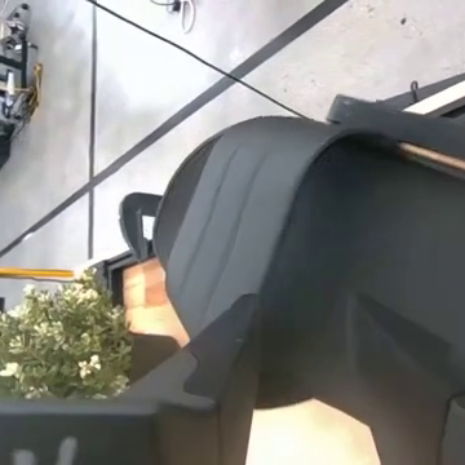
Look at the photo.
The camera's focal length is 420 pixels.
- sideways and up-down TCP shift to the little open at pixel (299, 322): Left: 0.000 metres, then down: 0.022 metres
- measured fingertip distance to the slide at pixel (286, 194): 0.043 metres
- jaw tips to the little open at pixel (299, 322) forward along the gripper's axis: 0.028 metres
